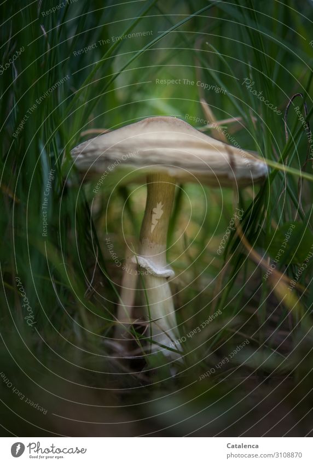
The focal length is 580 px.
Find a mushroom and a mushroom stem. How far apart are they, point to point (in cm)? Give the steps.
Mushroom: at (161, 175), depth: about 24.8 cm
Mushroom stem: at (157, 259), depth: about 25.6 cm
Offset in the image plane: about 3.6 cm
Depth offset = 25.6 - 24.8 = 0.8 cm
Total distance = sqrt(offset in the image plane^2 + depth offset^2) = sqrt(3.6^2 + 0.8^2) = 3.7 cm
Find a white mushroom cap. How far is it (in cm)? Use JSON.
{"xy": [171, 154], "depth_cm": 21.8}
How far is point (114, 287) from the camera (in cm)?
25.5
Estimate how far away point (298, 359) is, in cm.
24.3
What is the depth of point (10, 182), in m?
0.25
